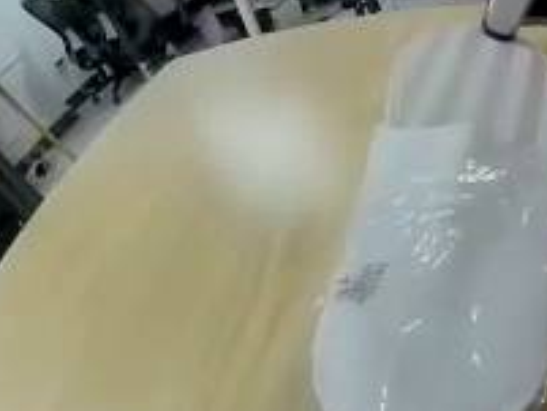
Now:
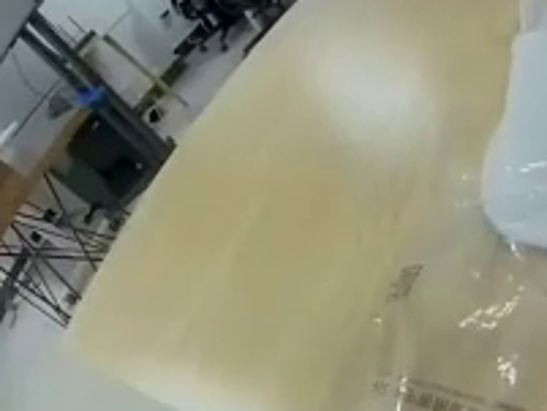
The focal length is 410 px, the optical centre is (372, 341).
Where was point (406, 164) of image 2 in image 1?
[254, 270]
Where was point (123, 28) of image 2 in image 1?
[14, 75]
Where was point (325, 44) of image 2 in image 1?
[198, 108]
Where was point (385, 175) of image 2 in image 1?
[228, 284]
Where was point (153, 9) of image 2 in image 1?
[47, 56]
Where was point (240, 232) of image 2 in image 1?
[69, 351]
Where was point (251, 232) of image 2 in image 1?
[80, 353]
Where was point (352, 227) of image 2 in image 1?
[187, 354]
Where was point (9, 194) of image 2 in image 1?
out of view
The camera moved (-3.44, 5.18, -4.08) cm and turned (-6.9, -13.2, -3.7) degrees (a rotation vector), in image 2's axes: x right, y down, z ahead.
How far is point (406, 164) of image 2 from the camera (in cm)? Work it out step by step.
In image 1: (254, 270)
Lens distortion: too large to triangulate
Estimated depth ≈ 27.2 cm
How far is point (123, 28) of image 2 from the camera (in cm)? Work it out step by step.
In image 1: (14, 75)
Lens distortion: too large to triangulate
Estimated depth ≈ 242.9 cm
